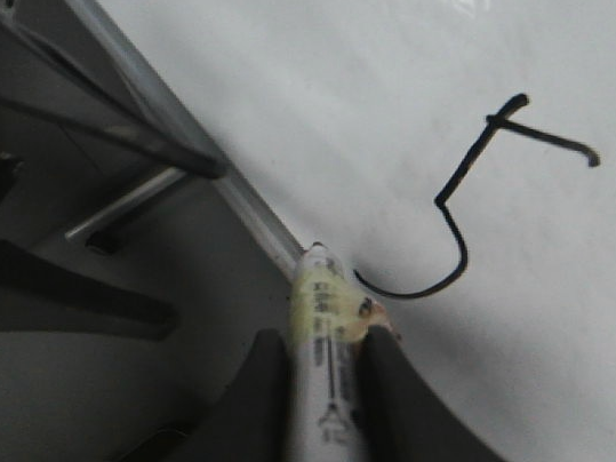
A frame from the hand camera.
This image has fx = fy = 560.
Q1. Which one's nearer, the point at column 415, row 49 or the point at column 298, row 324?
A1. The nearer one is the point at column 298, row 324.

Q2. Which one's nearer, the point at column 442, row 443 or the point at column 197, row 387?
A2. The nearer one is the point at column 442, row 443.

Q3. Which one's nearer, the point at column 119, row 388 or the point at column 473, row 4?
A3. The nearer one is the point at column 473, row 4.

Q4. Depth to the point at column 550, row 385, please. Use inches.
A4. I'd say 8.4 inches.

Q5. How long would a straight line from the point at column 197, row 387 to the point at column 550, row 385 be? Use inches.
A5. 44.0 inches or so.

